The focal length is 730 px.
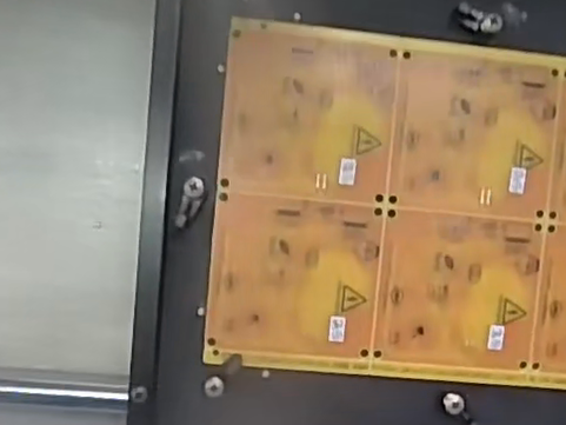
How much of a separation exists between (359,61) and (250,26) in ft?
0.155

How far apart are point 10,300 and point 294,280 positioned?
0.642 ft

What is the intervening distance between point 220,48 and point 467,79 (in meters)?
0.105

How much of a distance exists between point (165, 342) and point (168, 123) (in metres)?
0.090

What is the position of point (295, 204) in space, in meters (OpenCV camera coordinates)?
(0.007, -0.003, 0.311)

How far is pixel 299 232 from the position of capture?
31.1 centimetres

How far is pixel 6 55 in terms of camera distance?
426mm

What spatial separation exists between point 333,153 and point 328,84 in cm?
2.9

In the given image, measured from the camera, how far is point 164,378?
1.019 feet

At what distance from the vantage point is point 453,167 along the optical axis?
0.311 m

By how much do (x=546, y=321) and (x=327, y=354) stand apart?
98 millimetres

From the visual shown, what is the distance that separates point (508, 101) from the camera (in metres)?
0.311

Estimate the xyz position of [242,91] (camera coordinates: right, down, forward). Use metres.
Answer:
(-0.015, -0.050, 0.313)

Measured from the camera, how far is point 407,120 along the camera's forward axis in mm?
311

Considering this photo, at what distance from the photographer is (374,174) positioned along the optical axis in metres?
0.310

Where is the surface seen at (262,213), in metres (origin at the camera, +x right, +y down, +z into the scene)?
(-0.007, 0.001, 0.311)

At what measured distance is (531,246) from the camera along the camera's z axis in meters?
0.311

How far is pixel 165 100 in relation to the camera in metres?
0.307
